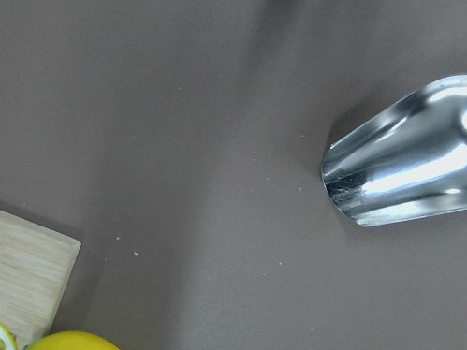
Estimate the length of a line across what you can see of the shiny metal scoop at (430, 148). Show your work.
True size ≈ 9.4 cm
Endpoints: (415, 92), (449, 212)
Size in pixels = √((449 - 415)² + (212 - 92)²) = 125 px
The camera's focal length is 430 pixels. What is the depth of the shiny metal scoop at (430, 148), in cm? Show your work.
Depth = focal length × true size / size in pixels = 430 × 9.4 / 125 = 32.3 cm
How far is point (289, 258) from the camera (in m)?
0.353
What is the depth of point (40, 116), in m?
0.348
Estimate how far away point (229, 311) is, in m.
0.355
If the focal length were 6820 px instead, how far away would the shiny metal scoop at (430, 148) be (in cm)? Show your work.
Depth = focal length × true size / size in pixels = 6820 × 9.4 / 125 = 512.9 cm
